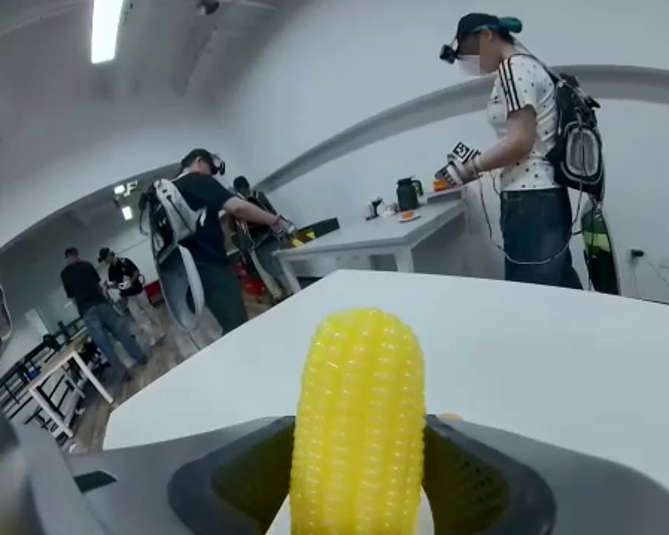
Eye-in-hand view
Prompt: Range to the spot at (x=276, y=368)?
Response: 0.3 metres

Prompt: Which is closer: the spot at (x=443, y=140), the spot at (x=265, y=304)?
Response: the spot at (x=443, y=140)

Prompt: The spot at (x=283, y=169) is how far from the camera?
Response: 2.6 metres

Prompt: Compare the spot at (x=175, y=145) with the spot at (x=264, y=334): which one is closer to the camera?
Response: the spot at (x=264, y=334)

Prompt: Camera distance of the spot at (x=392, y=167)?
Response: 1.8 metres

